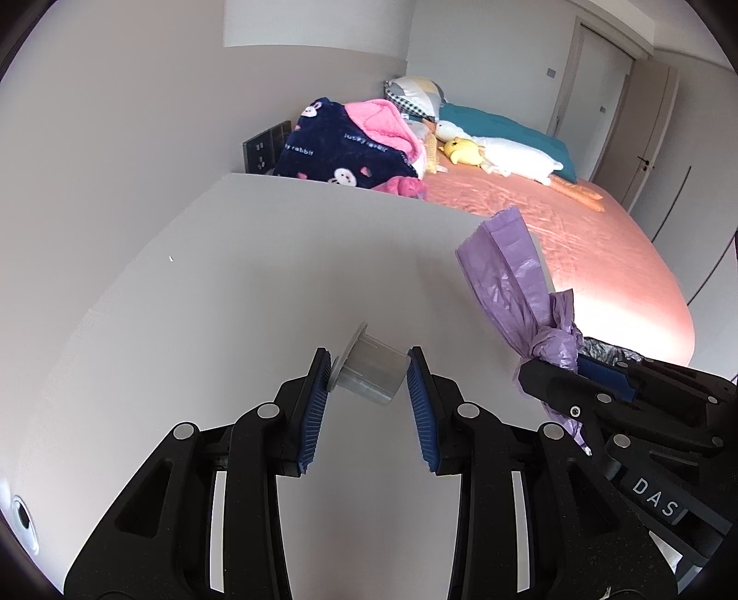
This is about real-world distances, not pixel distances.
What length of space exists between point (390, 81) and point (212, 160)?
5.406ft

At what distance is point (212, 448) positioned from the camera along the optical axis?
0.211 ft

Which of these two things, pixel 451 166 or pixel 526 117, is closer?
pixel 451 166

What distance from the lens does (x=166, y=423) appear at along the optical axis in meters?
0.147

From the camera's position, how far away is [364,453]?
15.9 centimetres

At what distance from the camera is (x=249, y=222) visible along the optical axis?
0.305m

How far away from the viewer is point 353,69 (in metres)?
0.782

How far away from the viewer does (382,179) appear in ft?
1.594

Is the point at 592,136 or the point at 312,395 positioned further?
the point at 592,136

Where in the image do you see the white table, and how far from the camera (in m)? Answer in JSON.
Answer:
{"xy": [231, 286], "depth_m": 0.238}

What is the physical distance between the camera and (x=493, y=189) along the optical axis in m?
1.115

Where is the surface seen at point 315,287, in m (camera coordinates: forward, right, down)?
(0.248, -0.048, -0.006)

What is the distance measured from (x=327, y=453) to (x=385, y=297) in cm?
13.9

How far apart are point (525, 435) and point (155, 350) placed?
0.824 ft

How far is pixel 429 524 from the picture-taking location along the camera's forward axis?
0.129m

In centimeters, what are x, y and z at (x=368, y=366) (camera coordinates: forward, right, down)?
(10.2, -0.1, 2.6)

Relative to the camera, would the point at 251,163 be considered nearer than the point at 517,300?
No

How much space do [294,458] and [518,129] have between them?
2.014 metres

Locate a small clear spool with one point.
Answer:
(367, 369)
